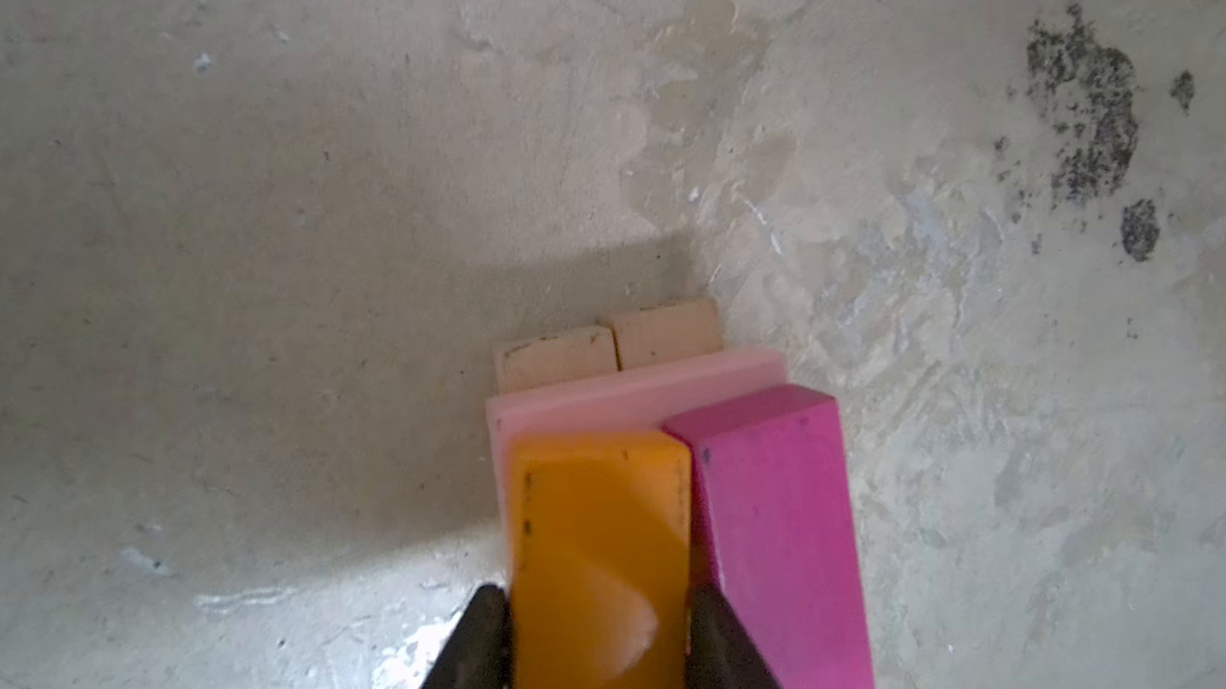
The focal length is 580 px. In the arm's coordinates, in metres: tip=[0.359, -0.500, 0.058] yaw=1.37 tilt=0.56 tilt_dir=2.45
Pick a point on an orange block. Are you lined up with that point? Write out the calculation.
Orange block: at (598, 581)
Where the gripper would land: (593, 628)
Offset right in the picture ≈ -0.001 m
Offset up in the picture ≈ 0.011 m
Picture right, in the arm's axes = (cos(yaw), sin(yaw)) = (cos(1.37), sin(1.37)) = (0.199, 0.980)
Picture up, in the arm's axes = (-sin(yaw), cos(yaw)) = (-0.980, 0.199)
Move = offset right × picture right + offset up × picture up = -0.001 × (0.199, 0.980) + 0.011 × (-0.980, 0.199) = (-0.011, 0.001) m
Target = tip + move = (0.359, -0.500) + (-0.011, 0.001) = (0.348, -0.499) m
Distance to move = √((-0.011)² + 0.001²) = 0.011 m
Lined up (within 0.02 m)? 0.011 < 0.02, so yes
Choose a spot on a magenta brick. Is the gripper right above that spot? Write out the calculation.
Magenta brick: at (774, 527)
Where the gripper would land: (593, 628)
Offset right in the picture ≈ 0.031 m
Offset up in the picture ≈ 0.013 m
Picture right, in the arm's axes = (cos(yaw), sin(yaw)) = (cos(1.37), sin(1.37)) = (0.199, 0.980)
Picture up, in the arm's axes = (-sin(yaw), cos(yaw)) = (-0.980, 0.199)
Move = offset right × picture right + offset up × picture up = 0.031 × (0.199, 0.980) + 0.013 × (-0.980, 0.199) = (-0.007, 0.033) m
Target = tip + move = (0.359, -0.500) + (-0.007, 0.033) = (0.352, -0.467) m
Distance to move = √((-0.007)² + 0.033²) = 0.034 m
Lined up (within 0.02 m)? 0.034 ≥ 0.02, so no
